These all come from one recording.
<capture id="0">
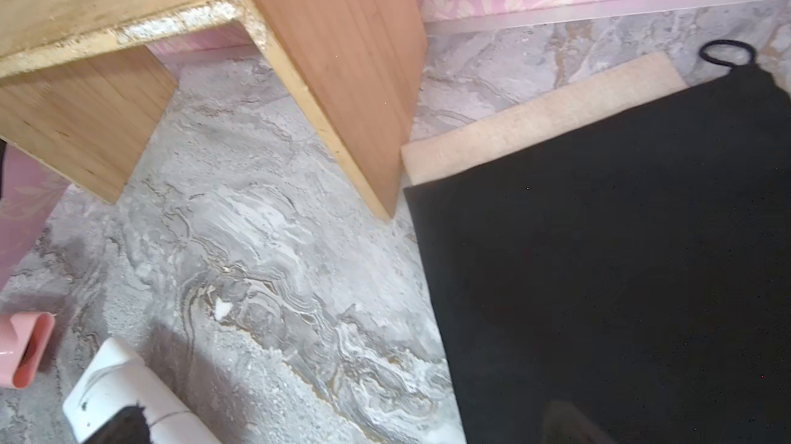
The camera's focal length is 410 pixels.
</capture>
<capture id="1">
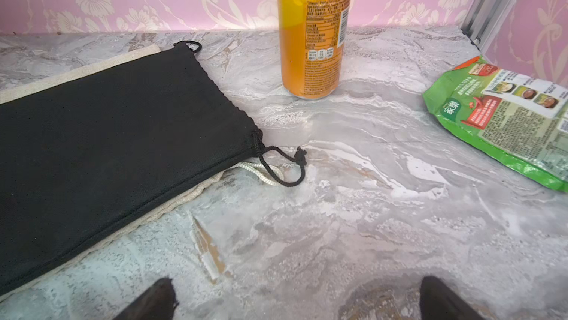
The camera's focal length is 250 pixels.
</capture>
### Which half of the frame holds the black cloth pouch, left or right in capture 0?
Right

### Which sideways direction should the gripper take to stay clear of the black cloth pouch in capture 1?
Right

